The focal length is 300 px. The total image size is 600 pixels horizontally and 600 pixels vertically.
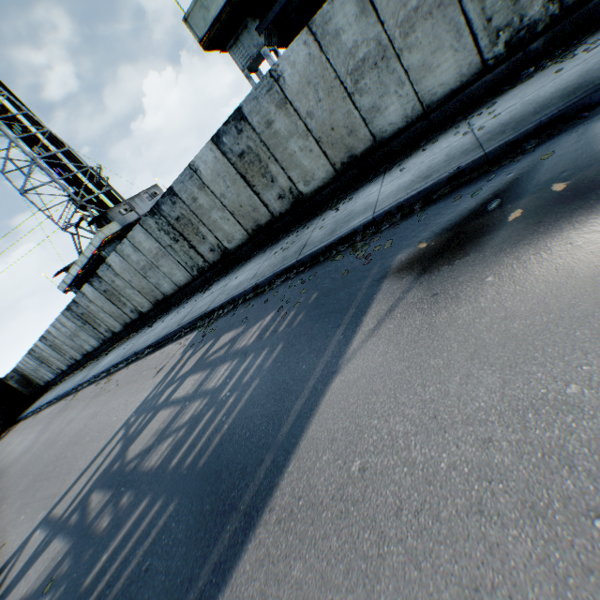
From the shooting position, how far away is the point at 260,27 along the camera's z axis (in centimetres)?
1056

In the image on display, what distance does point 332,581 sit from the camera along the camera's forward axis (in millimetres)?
1762

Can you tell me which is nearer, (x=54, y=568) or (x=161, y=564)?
(x=161, y=564)

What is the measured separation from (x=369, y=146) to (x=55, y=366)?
28.3 meters

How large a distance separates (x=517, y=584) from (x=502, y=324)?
1574 mm

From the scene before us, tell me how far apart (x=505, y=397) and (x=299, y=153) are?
780 cm

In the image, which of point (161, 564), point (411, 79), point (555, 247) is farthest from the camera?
point (411, 79)

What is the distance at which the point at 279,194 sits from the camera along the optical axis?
354 inches

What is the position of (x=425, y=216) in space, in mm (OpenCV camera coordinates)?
(1910, -1280, 4578)

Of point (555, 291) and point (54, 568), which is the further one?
point (54, 568)

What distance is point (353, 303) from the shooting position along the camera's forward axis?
13.2 feet

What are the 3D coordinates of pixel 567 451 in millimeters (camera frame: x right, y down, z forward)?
(1356, 767, 1520)

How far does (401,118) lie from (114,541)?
899 cm

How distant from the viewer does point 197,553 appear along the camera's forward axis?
2566mm

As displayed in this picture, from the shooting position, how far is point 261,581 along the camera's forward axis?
6.67 ft

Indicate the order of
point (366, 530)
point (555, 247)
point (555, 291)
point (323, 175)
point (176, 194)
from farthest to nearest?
point (176, 194) > point (323, 175) > point (555, 247) > point (555, 291) > point (366, 530)

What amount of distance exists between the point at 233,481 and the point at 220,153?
854cm

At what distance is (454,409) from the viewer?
2059 millimetres

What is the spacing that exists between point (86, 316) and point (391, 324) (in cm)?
1935

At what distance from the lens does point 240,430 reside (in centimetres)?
351

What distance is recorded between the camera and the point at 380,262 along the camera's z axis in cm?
441

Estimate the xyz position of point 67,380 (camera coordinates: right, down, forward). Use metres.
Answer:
(-17.57, 6.07, 22.72)
